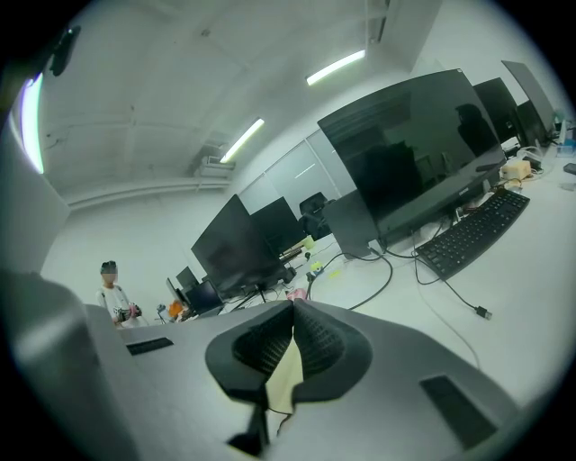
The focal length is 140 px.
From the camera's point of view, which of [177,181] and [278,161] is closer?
[177,181]

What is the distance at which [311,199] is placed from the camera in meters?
1.577

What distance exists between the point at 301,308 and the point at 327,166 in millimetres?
3281

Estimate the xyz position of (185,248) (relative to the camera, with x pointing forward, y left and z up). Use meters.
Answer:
(2.461, 2.179, -0.364)

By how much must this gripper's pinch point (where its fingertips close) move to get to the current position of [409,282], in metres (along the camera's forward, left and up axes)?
(0.156, -0.307, -0.075)

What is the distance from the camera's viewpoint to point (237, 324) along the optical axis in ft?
0.206

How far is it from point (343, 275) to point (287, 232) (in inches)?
25.37

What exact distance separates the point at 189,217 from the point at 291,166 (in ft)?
8.978

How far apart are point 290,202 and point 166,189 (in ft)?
9.303

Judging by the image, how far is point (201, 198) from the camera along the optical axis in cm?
326.9

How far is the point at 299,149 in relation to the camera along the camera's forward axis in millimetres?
2983

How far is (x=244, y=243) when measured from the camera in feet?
1.827

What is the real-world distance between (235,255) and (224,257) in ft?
0.325

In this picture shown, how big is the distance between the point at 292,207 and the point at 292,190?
1.394ft

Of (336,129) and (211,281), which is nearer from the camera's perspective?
(336,129)

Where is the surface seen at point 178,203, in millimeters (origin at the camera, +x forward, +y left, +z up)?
(2681, 2622, 656)

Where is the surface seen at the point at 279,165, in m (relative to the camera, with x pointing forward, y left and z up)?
(3.250, 0.254, 1.656)

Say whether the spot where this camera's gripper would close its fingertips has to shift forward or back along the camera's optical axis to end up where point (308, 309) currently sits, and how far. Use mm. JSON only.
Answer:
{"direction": "back", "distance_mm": 21}

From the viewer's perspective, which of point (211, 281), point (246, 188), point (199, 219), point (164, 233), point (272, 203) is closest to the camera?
point (211, 281)

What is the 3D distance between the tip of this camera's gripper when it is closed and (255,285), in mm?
767

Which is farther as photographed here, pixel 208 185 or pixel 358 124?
pixel 208 185

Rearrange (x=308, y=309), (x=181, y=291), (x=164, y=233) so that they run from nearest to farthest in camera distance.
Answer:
1. (x=308, y=309)
2. (x=181, y=291)
3. (x=164, y=233)

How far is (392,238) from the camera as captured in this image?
0.434 meters

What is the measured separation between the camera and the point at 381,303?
26.8 cm

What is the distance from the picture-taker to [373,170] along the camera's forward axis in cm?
30.4

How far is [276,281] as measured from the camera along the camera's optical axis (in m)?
0.740

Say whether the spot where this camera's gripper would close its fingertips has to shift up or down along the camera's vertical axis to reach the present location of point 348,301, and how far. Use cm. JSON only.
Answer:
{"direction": "down", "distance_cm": 14.6}
